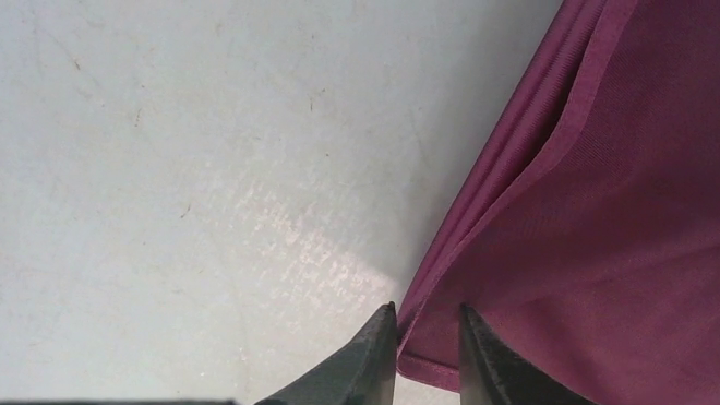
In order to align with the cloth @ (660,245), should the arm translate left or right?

right

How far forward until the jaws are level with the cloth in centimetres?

1.8 cm

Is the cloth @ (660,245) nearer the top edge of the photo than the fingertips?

yes

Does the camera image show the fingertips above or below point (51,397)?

above

